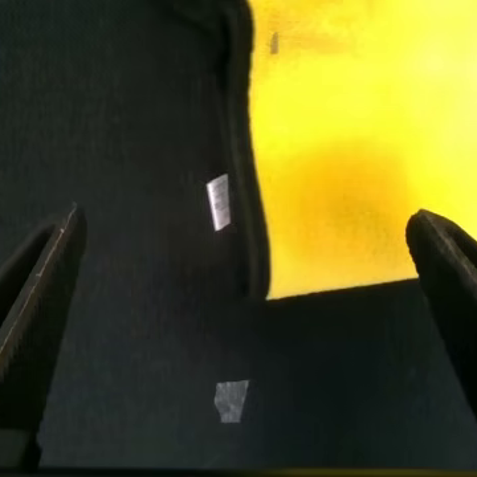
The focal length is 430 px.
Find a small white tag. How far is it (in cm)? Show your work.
Pixel: (217, 186)
Opposite edges: (216, 177), (222, 229)
Span in pixels = sqrt((222 - 216)^2 + (229 - 177)^2) = 52 px
Physical span ≈ 2.6 cm
Distance = focal length * physical span / span in pixels = 430 * 2.6 / 52 = 21.5 cm
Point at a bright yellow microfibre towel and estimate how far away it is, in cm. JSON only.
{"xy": [447, 106], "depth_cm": 20.0}
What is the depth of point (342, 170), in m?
0.206
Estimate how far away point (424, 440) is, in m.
0.253
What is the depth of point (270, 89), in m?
0.198
